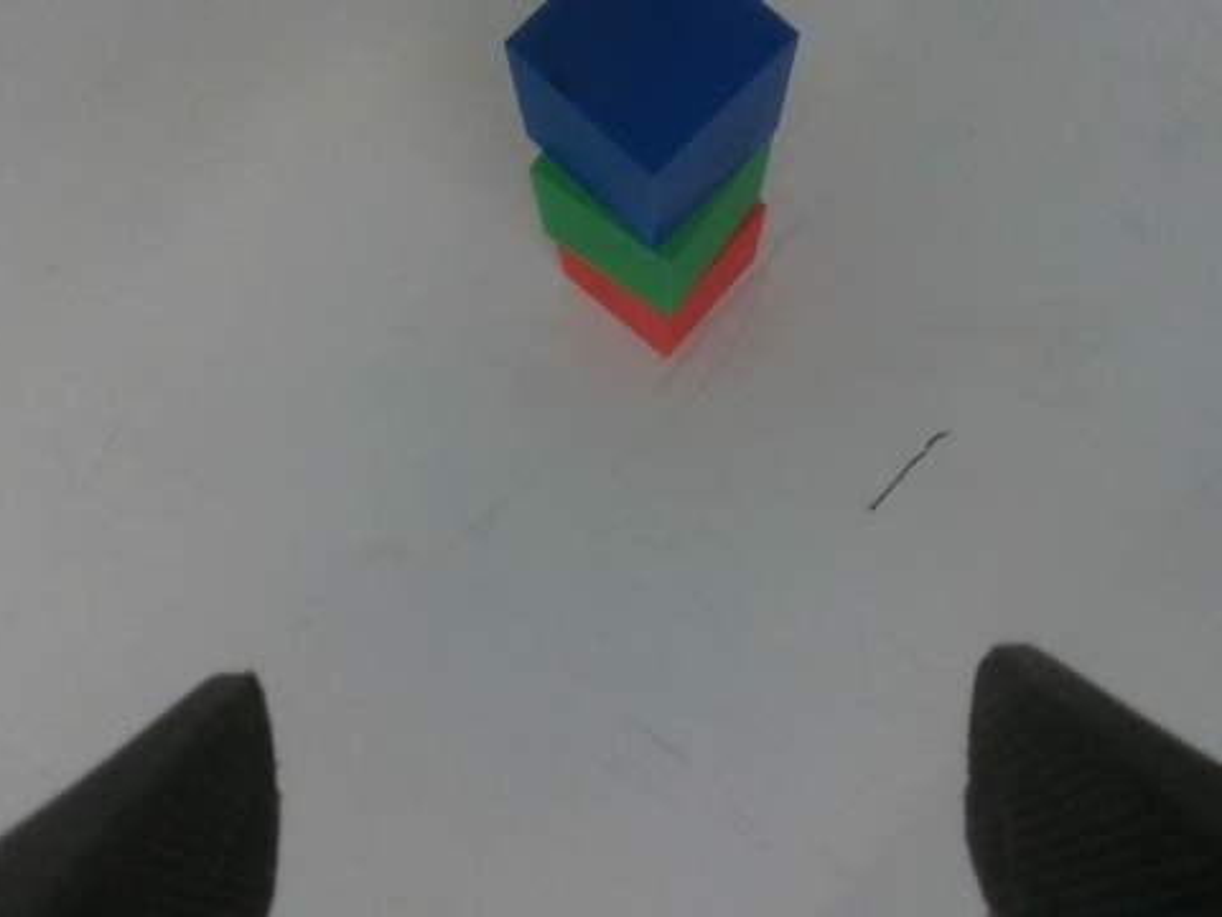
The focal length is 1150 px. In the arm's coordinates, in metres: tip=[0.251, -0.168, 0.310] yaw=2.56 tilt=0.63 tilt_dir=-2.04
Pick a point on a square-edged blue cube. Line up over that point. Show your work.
Square-edged blue cube: pixel (650, 77)
Spot straight below the gripper: (693, 737)
Gap right in the picture: about 0.003 m
Gap up in the picture: about 0.153 m
Picture right, in the arm's axes = (cos(yaw), sin(yaw)) = (cos(2.56), sin(2.56)) = (-0.836, 0.549)
Picture up, in the arm's axes = (-sin(yaw), cos(yaw)) = (-0.549, -0.836)
Move = gap right * picture right + gap up * picture up = 0.003 * (-0.836, 0.549) + 0.153 * (-0.549, -0.836) = (-0.087, -0.126) m
Target = tip + move = (0.251, -0.168) + (-0.087, -0.126) = (0.164, -0.294) m
Distance to move = sqrt((-0.087)^2 + (-0.126)^2) = 0.153 m
Lined up before moving (within 0.02 m)? 0.153 >= 0.02, so no
